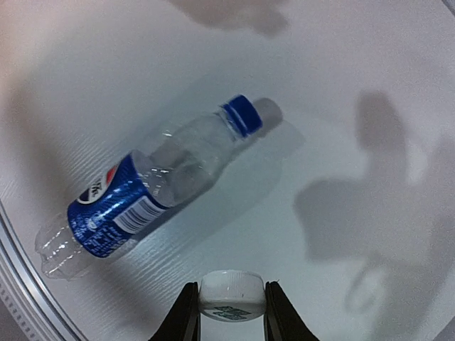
Scanning the photo from the right edge inward, does the white cap at (x=231, y=294) show up earlier than the wider bottle at (x=146, y=185)?
Yes.
Would a gripper moving from the wider bottle at (x=146, y=185) to the white cap at (x=231, y=294) need to go leftward in the frame?
No.
